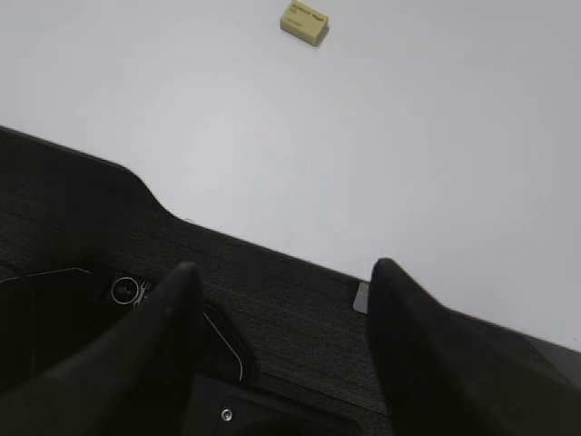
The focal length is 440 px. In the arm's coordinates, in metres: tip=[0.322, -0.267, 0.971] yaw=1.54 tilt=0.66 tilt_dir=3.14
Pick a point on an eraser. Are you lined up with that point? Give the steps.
Eraser: at (305, 23)
Spot straight below the gripper: (291, 305)
Offset right in the image ≈ 0.015 m
Offset up in the image ≈ 0.207 m
Image right, in the arm's axes = (cos(yaw), sin(yaw)) = (cos(1.54), sin(1.54)) = (0.031, 1.000)
Image up, in the arm's axes = (-sin(yaw), cos(yaw)) = (-1.000, 0.031)
Move = offset right × image right + offset up × image up = 0.015 × (0.031, 1.000) + 0.207 × (-1.000, 0.031) = (-0.207, 0.021) m
Target = tip + move = (0.322, -0.267) + (-0.207, 0.021) = (0.115, -0.246) m
Distance to move = √((-0.207)² + 0.021²) = 0.208 m
Lined up (within 0.02 m)? 0.208 ≥ 0.02, so no
